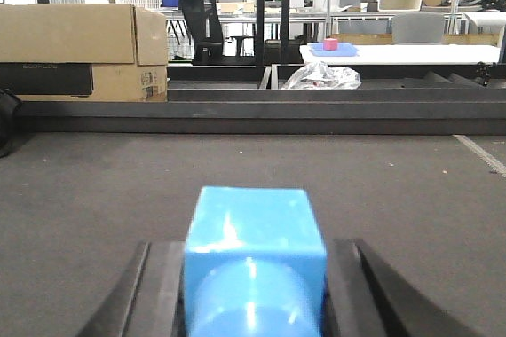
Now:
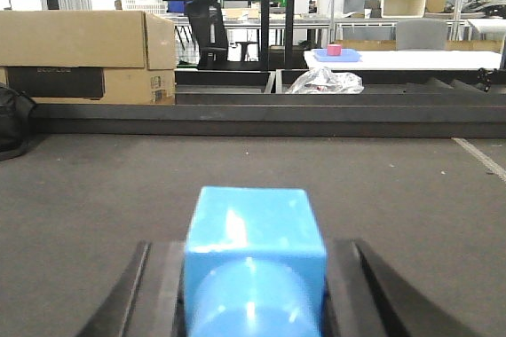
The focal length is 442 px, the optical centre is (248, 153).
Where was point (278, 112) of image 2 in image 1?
[273, 108]
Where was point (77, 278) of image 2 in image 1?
[60, 289]
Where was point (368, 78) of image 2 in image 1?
[366, 73]
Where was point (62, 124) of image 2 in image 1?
[50, 122]
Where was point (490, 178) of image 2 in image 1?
[493, 177]
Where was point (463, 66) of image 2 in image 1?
[461, 60]
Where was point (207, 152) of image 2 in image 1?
[200, 151]
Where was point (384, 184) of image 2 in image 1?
[384, 184]
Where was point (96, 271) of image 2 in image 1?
[80, 281]
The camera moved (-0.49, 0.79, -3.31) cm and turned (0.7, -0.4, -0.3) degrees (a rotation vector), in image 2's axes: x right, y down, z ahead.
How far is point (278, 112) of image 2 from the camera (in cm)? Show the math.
In image 1: (273, 108)
Lens distortion: small
With the camera's turn undone = (273, 108) rotated by (-0.7, 0.4, 0.3) degrees = (276, 114)
Shift in x = 276 - 278 = -2 px, too small to triangulate
Depth by eye ≈ 102.9 cm
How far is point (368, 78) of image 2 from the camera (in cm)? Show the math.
In image 1: (366, 73)
Lens distortion: small
With the camera's turn undone = (366, 73) rotated by (-0.7, 0.4, 0.3) degrees = (369, 79)
Shift in x = 369 - 368 = 1 px, too small to triangulate
Depth by eye ≈ 195.9 cm
